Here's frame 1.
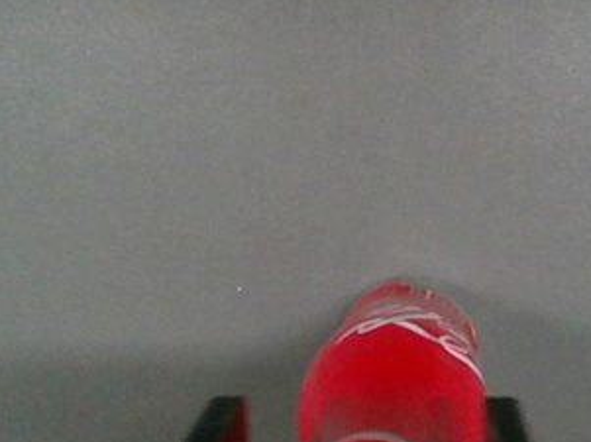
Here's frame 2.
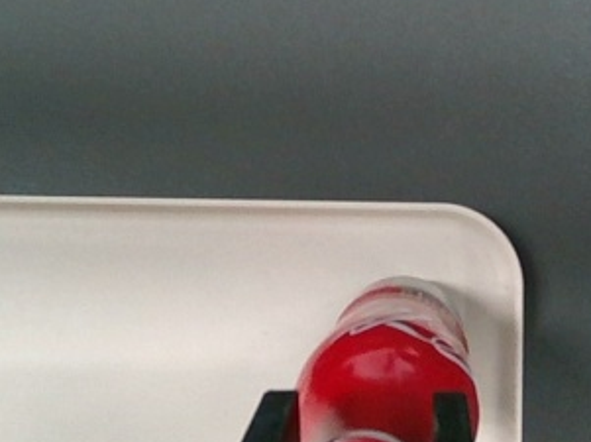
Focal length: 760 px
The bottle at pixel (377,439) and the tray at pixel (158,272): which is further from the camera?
tray

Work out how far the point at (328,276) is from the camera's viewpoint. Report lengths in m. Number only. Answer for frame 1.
0.317

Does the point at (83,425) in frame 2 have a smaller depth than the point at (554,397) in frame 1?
No

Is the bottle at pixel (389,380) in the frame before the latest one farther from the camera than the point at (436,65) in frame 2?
No

